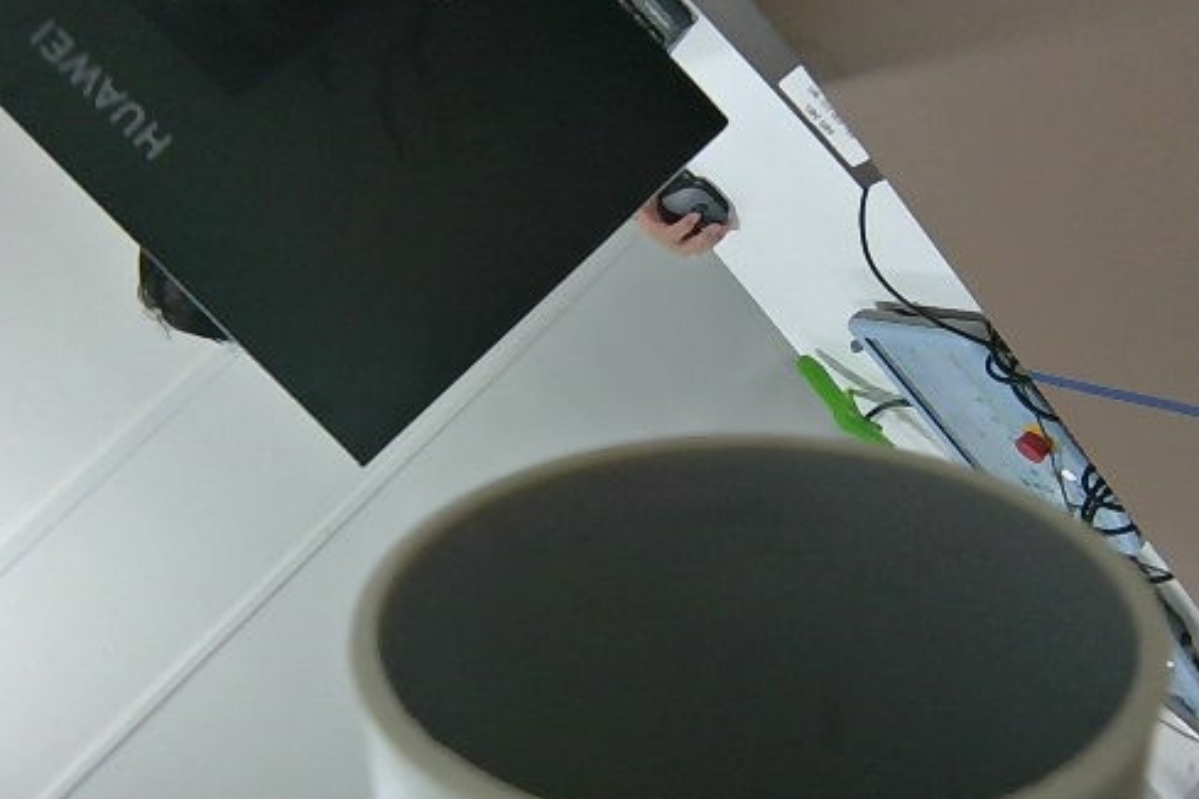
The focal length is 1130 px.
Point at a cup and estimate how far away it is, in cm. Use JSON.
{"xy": [704, 694], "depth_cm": 15.7}
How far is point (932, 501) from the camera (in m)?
0.15
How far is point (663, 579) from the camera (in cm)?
15.5
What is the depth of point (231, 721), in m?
2.41
